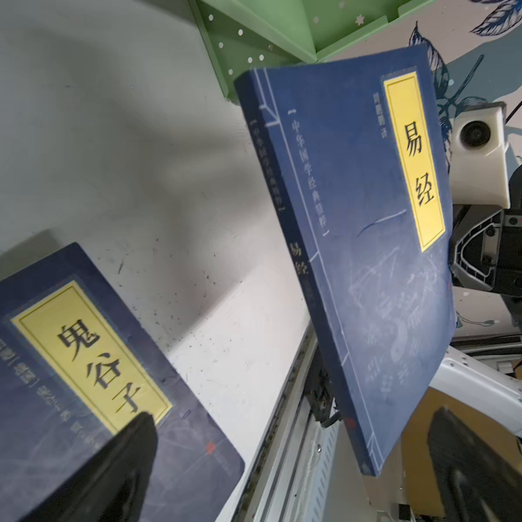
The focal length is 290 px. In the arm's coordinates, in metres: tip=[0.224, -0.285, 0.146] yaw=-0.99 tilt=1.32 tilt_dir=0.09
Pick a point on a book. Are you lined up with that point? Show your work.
Book: pixel (340, 120)
Going straight down, the gripper lands at: (68, 435)
Offset right in the picture ≈ -0.013 m (as if seen from straight overhead; perspective puts the point's pixel right of the landing spot)
Offset up in the picture ≈ 0.108 m
Picture right, in the arm's axes = (cos(yaw), sin(yaw)) = (cos(-0.99), sin(-0.99)) = (0.549, -0.836)
Picture up, in the arm's axes = (-sin(yaw), cos(yaw)) = (0.836, 0.549)
Move = offset right · picture right + offset up · picture up = -0.013 · (0.549, -0.836) + 0.108 · (0.836, 0.549) = (0.083, 0.070) m
Goal = tip + move = (0.224, -0.285) + (0.083, 0.070) = (0.307, -0.215) m
Distance to move = √(0.083² + 0.070²) = 0.109 m
Lined up (within 0.02 m)? 0.109 ≥ 0.02, so no
